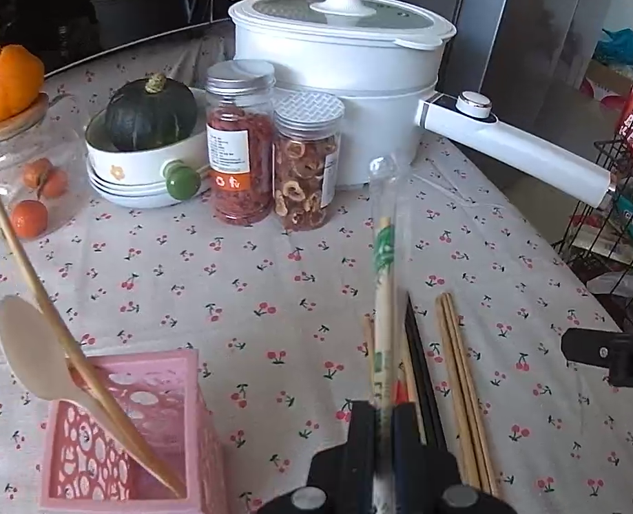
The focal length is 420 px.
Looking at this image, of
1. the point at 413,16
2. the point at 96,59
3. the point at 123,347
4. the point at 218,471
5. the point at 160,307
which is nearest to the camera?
the point at 218,471

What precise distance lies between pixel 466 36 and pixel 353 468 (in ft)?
2.063

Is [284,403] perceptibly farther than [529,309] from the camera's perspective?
No

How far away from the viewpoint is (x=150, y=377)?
191mm

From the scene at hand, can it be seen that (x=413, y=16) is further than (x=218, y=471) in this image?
Yes

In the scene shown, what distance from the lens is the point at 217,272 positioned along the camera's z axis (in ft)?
1.168

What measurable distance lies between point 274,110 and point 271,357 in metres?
0.195

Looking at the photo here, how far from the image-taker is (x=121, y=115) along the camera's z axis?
14.59 inches

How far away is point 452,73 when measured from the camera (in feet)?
1.936

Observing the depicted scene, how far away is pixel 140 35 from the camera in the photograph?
0.487 m

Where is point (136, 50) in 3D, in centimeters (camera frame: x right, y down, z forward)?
(-26.9, -30.1, 52.3)

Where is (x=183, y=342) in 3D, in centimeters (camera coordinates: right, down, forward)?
(-10.2, 6.1, 30.5)

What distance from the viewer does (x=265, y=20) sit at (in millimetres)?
331

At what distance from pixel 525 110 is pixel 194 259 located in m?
0.743

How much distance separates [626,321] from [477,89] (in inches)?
15.86

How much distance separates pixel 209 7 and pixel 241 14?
8.90 inches

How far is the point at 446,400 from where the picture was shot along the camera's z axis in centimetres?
27.8

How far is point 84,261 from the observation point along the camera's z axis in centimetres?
35.7

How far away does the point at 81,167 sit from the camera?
1.426 ft

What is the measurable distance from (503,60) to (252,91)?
17.93 inches

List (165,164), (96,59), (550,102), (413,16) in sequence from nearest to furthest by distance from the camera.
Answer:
1. (165,164)
2. (413,16)
3. (96,59)
4. (550,102)

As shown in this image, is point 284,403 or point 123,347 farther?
point 123,347

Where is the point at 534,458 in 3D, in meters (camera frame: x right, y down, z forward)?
(0.148, 0.139, 0.241)
